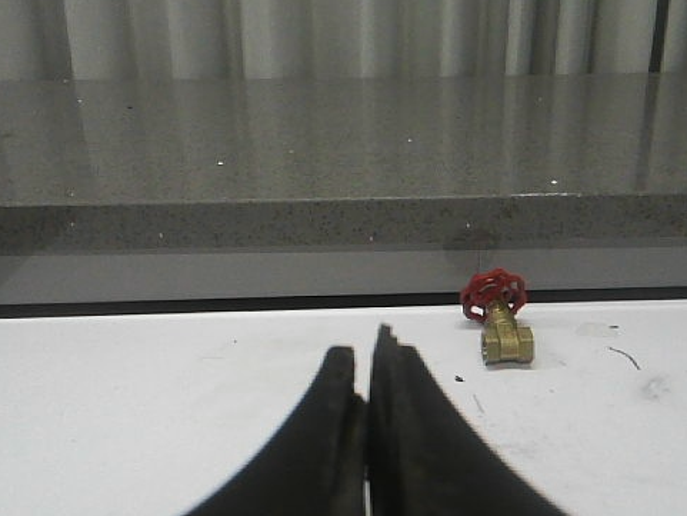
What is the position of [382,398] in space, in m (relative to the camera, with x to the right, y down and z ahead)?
(0.006, 0.021, 0.108)

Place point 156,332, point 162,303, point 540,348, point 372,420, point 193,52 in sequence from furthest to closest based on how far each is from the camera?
point 193,52
point 162,303
point 156,332
point 540,348
point 372,420

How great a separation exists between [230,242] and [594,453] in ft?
1.043

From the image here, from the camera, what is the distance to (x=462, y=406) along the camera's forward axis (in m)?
0.455

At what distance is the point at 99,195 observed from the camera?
22.89 inches

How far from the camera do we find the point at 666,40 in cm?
105.1

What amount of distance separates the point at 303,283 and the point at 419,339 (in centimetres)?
11.5

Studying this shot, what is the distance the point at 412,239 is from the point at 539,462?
0.727 feet

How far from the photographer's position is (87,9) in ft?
3.423

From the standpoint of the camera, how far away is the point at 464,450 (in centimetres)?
8.6

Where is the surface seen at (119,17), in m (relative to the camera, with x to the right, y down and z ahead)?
(-0.337, -0.362, 1.067)

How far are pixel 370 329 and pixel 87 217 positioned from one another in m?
0.241

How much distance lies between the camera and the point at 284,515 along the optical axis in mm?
71

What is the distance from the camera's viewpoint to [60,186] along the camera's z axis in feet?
1.998

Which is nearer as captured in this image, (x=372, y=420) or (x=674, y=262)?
(x=372, y=420)

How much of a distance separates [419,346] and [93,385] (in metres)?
0.231

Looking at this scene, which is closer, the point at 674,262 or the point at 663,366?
the point at 663,366

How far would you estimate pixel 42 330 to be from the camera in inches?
22.44

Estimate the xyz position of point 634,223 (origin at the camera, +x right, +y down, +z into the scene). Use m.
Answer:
(0.234, -0.028, 0.555)

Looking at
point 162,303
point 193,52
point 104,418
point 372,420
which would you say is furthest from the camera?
point 193,52

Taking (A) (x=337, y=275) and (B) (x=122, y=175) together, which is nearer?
(A) (x=337, y=275)

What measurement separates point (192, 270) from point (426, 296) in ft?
0.648

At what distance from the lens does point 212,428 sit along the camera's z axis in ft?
1.459
